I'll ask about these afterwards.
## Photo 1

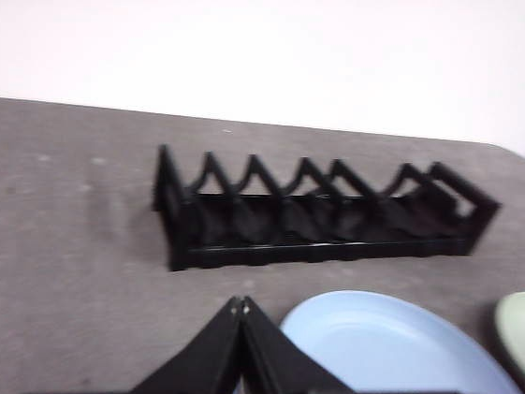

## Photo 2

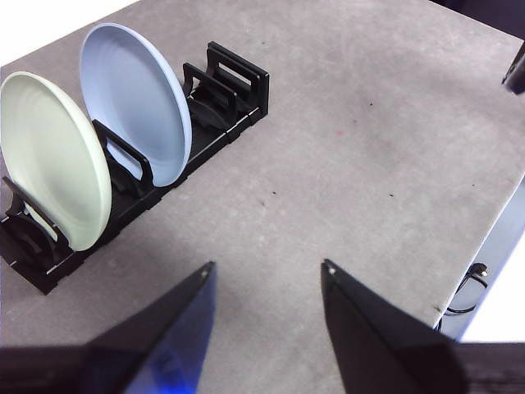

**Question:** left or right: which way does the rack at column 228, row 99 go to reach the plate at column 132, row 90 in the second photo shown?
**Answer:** left

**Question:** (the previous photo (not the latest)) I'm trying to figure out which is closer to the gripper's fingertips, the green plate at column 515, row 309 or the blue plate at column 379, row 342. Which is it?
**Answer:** the blue plate

